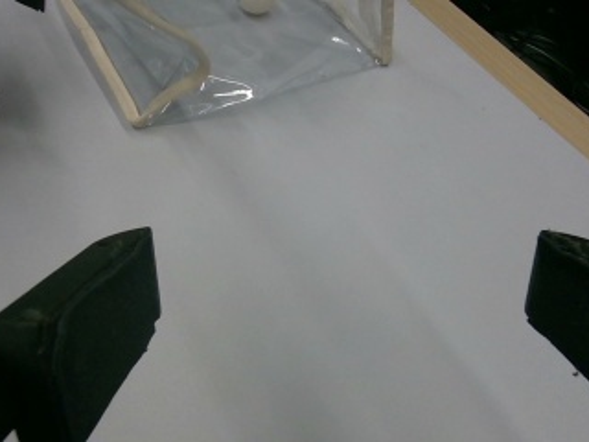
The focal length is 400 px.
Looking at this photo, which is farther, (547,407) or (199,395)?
(547,407)

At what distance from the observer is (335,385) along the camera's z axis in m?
0.222

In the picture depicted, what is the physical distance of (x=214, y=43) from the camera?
36.2 cm

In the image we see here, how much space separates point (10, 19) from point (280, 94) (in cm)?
23.3

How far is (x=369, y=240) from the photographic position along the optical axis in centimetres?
27.6

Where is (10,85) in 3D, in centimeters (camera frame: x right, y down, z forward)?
(-21.0, -10.0, 30.1)

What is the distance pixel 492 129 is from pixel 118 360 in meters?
0.370

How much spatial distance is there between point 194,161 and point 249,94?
83 millimetres

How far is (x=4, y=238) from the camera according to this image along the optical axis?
23.9 cm

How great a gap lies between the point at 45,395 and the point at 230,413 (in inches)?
6.53

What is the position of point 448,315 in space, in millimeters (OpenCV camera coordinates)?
(99, 61, 254)

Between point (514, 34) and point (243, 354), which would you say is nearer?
point (243, 354)

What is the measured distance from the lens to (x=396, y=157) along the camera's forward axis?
1.053 feet

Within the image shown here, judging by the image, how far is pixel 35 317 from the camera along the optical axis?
0.191 ft

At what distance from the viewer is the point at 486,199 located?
12.28 inches

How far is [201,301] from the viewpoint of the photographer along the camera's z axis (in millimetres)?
237

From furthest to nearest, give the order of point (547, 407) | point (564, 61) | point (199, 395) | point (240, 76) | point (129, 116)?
point (564, 61)
point (240, 76)
point (129, 116)
point (547, 407)
point (199, 395)
